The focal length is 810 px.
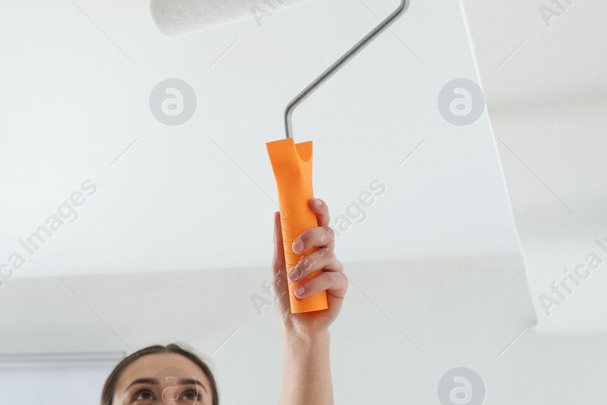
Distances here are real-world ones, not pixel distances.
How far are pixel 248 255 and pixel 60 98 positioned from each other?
3.13 ft

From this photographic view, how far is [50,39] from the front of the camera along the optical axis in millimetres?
1286

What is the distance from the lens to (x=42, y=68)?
1.37 metres

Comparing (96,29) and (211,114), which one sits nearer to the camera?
(96,29)

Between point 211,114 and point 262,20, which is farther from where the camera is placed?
point 211,114

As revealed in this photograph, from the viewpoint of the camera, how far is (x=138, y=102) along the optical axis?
146 cm

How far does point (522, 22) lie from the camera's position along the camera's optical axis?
74cm

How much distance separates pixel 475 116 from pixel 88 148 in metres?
0.77

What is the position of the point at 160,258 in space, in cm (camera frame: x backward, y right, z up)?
(-235, -42, -16)

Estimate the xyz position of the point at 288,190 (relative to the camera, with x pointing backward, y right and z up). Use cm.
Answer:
(-73, -1, 1)

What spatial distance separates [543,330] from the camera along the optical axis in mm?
2094

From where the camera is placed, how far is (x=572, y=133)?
920 mm

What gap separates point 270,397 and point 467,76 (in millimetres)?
1226

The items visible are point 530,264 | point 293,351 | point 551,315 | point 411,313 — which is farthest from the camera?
point 411,313

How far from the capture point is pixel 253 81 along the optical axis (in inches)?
54.0

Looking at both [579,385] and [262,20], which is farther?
[579,385]

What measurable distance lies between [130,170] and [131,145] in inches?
5.0

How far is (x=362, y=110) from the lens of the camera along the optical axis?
148 cm

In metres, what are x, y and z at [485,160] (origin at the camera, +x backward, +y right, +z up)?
(-1.68, 0.38, 0.09)

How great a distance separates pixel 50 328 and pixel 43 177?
0.87 m

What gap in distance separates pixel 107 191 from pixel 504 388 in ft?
3.77

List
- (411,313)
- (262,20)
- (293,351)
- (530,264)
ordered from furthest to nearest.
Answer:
(411,313)
(530,264)
(262,20)
(293,351)

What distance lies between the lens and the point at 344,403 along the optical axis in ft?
7.26
